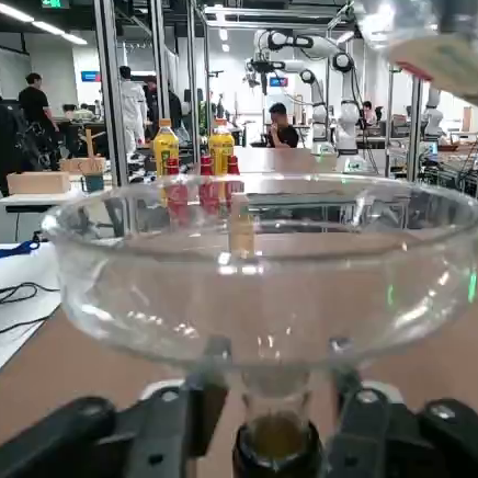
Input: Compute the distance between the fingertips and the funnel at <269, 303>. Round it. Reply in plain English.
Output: The distance separating the funnel at <269, 303> from the fingertips is 8 centimetres.
